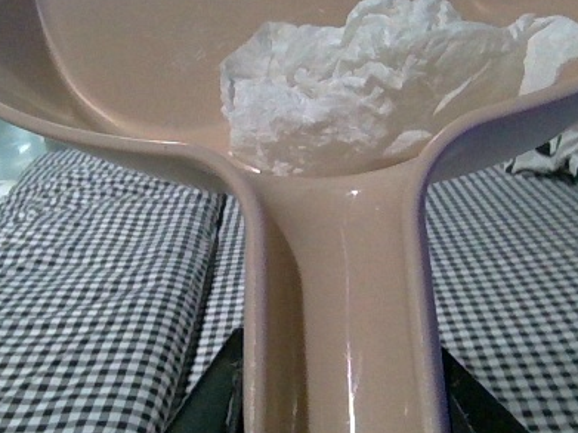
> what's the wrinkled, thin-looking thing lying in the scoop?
It's a crumpled piece of white tissue or thin paper.
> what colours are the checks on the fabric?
Black and white
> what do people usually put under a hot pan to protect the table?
A trivet or heat mat
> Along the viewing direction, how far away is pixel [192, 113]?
18.3 centimetres.
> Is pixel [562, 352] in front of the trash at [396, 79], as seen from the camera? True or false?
False.
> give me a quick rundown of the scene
A glossy beige-pink scoop, which looks like a dustpan, fills the top of the view, with its handle running down to the bottom edge between dark gripper fingers. A crumpled white tissue or paper sits in the scoop. Behind it is a black and white checked cloth.
